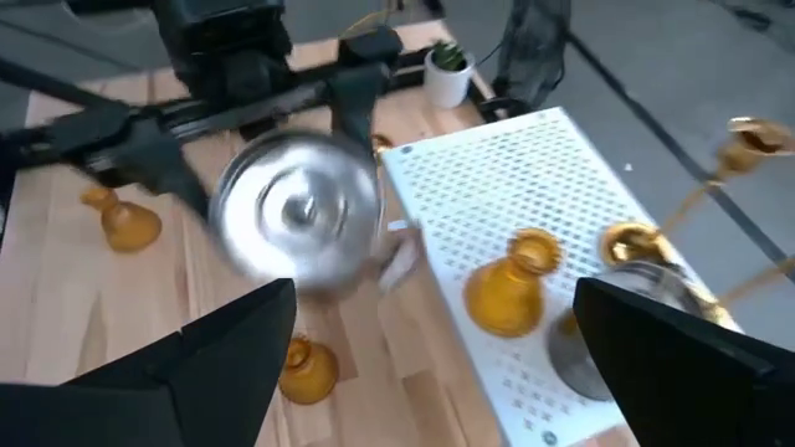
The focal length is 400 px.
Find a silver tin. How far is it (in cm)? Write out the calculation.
Position in the image: (296, 203)
Opposite edges: (216, 192), (378, 222)
Span in pixels = sqrt((378 - 216)**2 + (222 - 192)**2) = 165 px
Actual span ~ 7.2 cm
Distance from the camera = focal length * actual span / span in pixels = 400 * 7.2 / 165 = 17.5 cm
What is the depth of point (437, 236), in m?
0.385
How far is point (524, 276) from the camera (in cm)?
28.7
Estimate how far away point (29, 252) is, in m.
0.538
